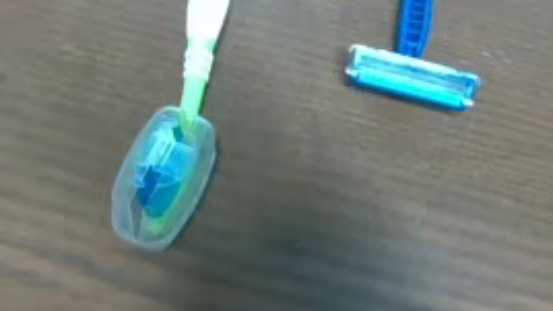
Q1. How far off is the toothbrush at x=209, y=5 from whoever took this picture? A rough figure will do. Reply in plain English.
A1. The toothbrush at x=209, y=5 is at a depth of 24 cm.

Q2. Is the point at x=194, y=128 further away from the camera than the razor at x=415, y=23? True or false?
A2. false

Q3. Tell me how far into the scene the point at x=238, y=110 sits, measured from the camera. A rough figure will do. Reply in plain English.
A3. From where the picture was taken, the point at x=238, y=110 is about 22 cm away.

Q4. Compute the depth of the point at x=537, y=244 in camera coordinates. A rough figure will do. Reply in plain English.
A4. The range from the camera to the point at x=537, y=244 is 21 cm.

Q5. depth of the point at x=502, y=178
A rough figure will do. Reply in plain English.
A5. The distance from the camera to the point at x=502, y=178 is 22 cm.

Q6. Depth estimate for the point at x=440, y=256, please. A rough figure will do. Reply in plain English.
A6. The point at x=440, y=256 is at a depth of 20 cm.

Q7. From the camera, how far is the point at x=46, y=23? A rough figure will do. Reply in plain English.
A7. Seen from the camera, the point at x=46, y=23 lies at a depth of 23 cm.

